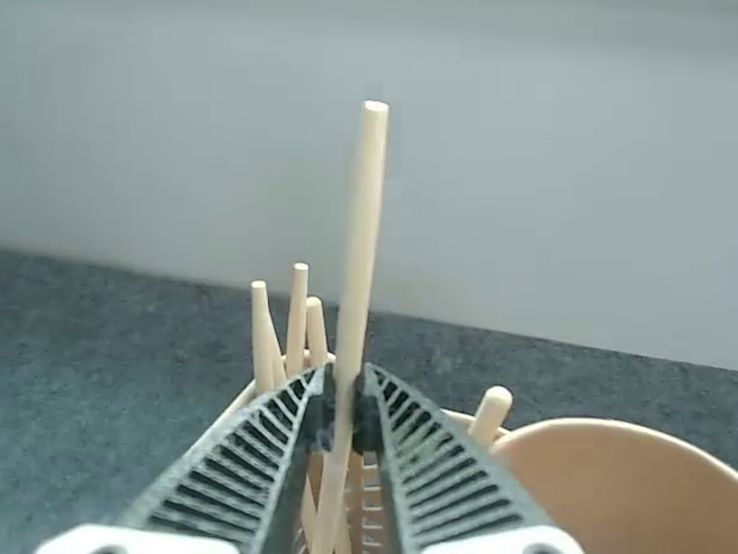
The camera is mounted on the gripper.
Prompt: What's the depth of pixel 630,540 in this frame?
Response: 13.5 centimeters

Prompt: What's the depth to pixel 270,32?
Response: 30.0 centimeters

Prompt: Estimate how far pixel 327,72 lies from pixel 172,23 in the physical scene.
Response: 9.3 centimeters

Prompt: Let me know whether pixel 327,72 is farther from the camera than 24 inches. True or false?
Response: false

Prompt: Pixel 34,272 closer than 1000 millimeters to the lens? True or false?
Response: true

